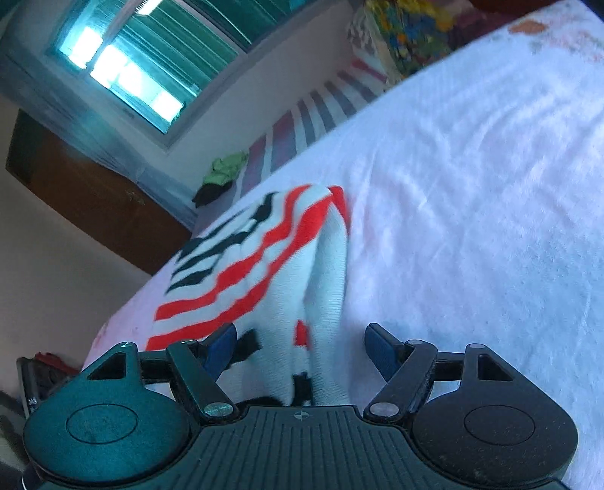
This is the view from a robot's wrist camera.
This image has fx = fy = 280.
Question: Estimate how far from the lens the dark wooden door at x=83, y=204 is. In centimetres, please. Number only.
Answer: 165.1

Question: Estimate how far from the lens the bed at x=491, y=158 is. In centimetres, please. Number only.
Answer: 15.1

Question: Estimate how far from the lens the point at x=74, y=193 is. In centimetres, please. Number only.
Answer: 156.7

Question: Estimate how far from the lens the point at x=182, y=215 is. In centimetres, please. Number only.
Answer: 171.7

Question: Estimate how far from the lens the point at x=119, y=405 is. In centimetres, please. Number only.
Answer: 4.9

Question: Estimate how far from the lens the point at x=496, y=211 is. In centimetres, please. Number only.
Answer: 13.3

